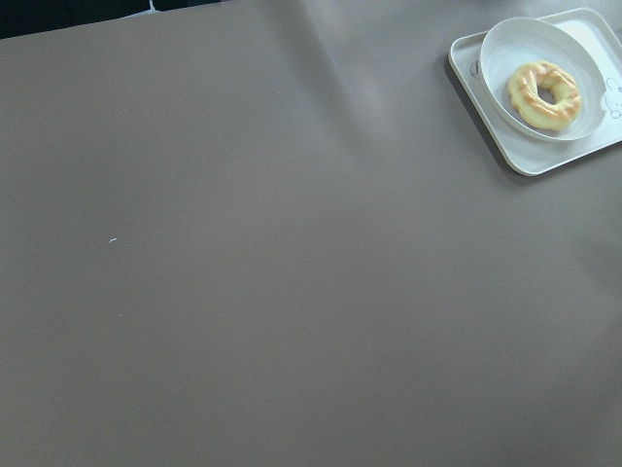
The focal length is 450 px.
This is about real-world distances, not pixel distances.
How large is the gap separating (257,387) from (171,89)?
34.9cm

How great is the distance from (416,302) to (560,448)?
0.22 m

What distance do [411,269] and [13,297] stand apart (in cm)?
40.9

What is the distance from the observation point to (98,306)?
43.9 cm

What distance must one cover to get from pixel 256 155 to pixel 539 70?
415 mm

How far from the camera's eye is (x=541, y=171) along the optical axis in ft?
1.95

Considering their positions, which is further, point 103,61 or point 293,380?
point 103,61

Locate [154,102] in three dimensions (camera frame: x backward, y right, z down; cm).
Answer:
(-52.0, -18.1, -15.3)

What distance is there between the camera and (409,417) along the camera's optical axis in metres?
0.47

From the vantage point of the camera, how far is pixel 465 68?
63.1 centimetres

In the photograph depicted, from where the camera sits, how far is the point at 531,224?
577 mm

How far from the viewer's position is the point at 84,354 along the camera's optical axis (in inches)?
16.63

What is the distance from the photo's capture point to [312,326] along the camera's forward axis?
1.562ft

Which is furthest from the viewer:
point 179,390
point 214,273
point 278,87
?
point 278,87

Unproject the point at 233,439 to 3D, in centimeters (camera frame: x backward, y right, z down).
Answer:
(-42.6, -7.3, 19.1)

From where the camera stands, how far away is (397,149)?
22.45 inches

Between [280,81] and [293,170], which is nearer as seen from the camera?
[293,170]

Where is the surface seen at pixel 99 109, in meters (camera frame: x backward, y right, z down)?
(-0.503, -0.236, -0.141)

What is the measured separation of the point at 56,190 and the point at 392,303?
0.38 meters

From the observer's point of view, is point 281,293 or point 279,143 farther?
point 279,143

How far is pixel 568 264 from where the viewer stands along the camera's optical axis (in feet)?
1.87

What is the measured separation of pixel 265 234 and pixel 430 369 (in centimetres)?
23.0

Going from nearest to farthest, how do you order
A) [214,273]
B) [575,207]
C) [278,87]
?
[214,273]
[278,87]
[575,207]
